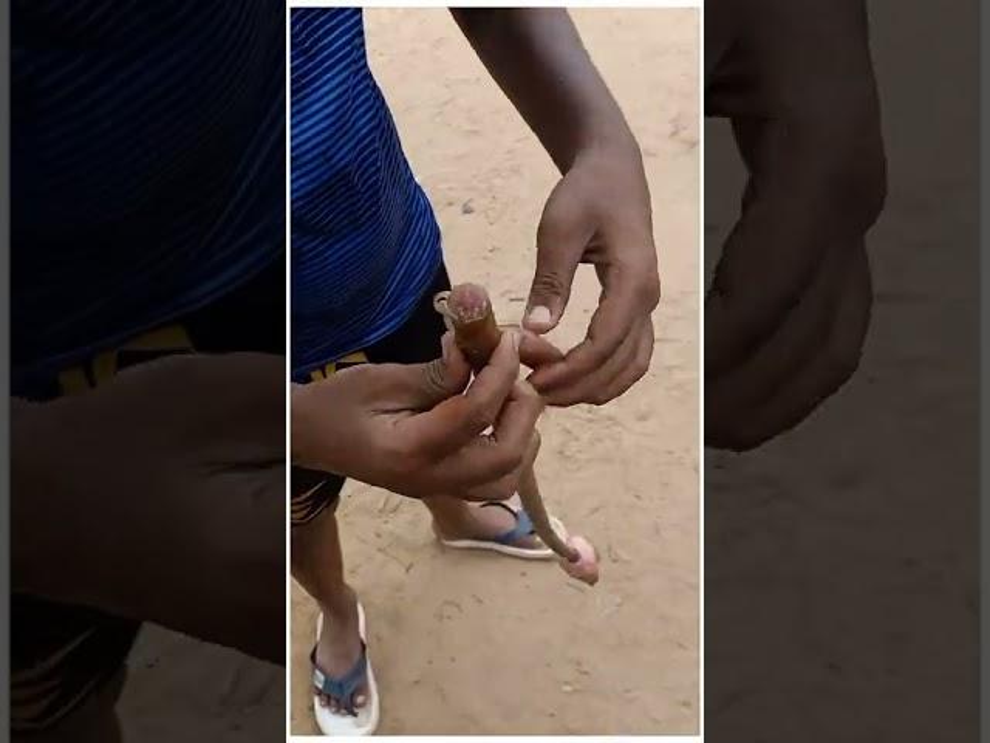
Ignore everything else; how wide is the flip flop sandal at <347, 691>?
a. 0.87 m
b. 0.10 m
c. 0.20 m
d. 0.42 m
b
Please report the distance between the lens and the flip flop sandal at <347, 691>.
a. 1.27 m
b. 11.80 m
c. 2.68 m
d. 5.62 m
c
